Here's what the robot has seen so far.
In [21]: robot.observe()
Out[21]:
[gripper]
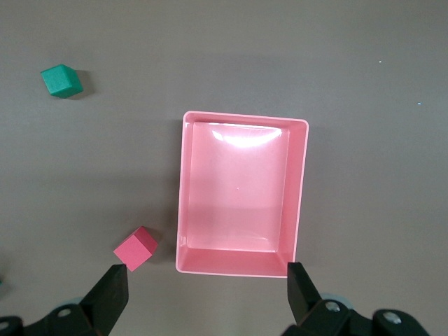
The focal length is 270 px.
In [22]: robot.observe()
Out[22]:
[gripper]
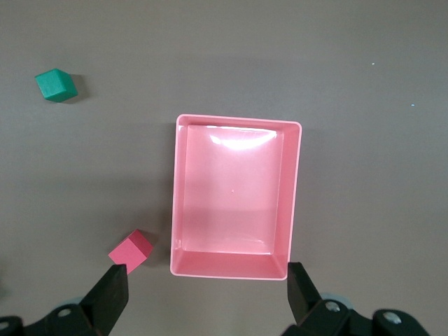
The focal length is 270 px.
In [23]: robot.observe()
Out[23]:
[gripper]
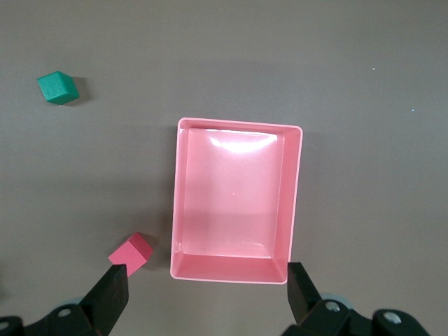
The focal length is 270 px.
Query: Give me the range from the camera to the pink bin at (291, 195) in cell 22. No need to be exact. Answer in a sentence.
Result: In camera coordinates, the pink bin at (291, 195) in cell 22 has a depth of 55 cm.
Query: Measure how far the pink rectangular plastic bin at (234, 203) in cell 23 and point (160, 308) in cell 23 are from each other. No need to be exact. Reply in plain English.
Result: Straight-line distance, the pink rectangular plastic bin at (234, 203) in cell 23 to point (160, 308) in cell 23: 31 cm.
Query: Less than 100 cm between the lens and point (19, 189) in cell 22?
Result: Yep
